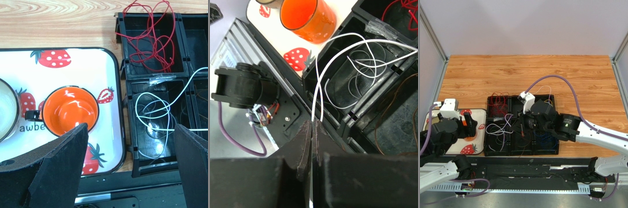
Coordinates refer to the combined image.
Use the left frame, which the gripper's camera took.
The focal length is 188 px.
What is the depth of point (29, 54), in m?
0.389
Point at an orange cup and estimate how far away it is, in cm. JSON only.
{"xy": [69, 110], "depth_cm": 37.3}
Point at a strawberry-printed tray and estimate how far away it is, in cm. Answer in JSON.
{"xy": [75, 56], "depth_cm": 40.6}
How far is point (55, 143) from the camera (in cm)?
10.0
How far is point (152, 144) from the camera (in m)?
0.403
